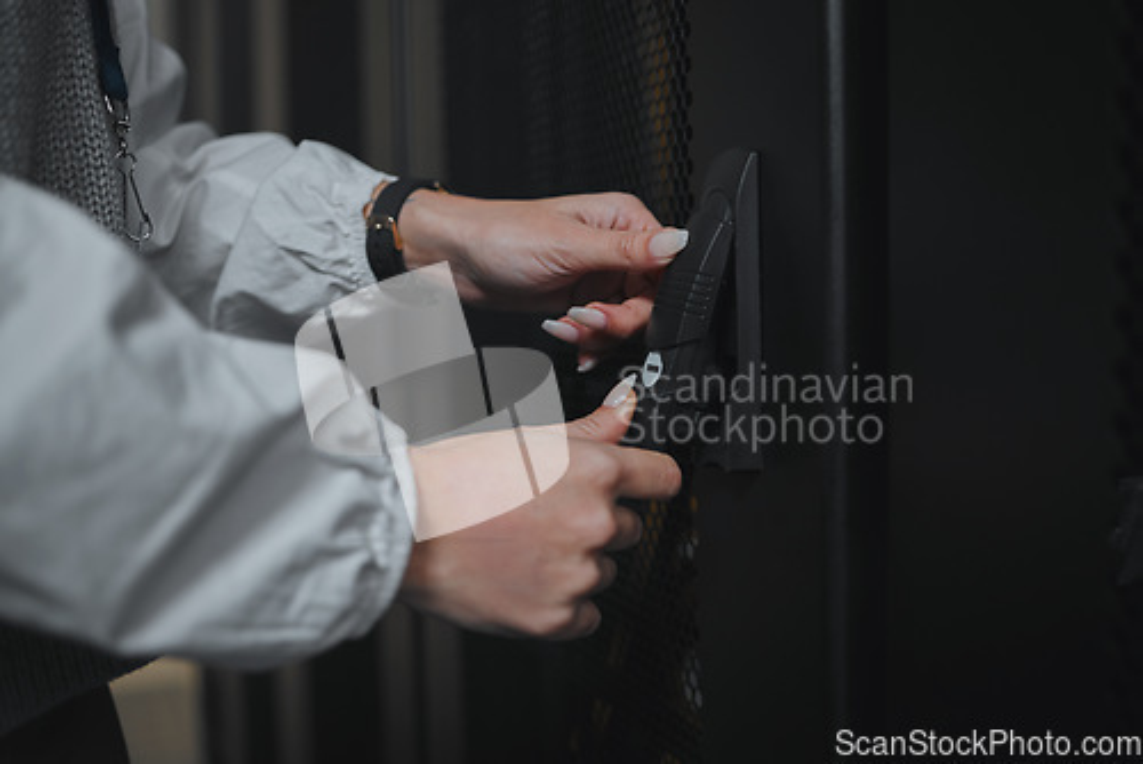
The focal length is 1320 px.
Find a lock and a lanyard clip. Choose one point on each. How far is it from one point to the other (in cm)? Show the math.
Lock: pixel (709, 323), depth ~ 59.2 cm
Lanyard clip: pixel (129, 170), depth ~ 69.5 cm
Difference across the image ~ 30.8 cm
Depth difference = 69.5 - 59.2 = 10.3 cm
Total distance = sqrt(difference across the image**2 + depth difference**2) = sqrt(30.8**2 + 10.3**2) = 32.5 cm
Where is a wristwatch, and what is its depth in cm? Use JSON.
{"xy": [387, 227], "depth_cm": 77.7}
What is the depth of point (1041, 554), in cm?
51.4
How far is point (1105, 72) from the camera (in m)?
0.49
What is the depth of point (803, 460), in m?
0.56
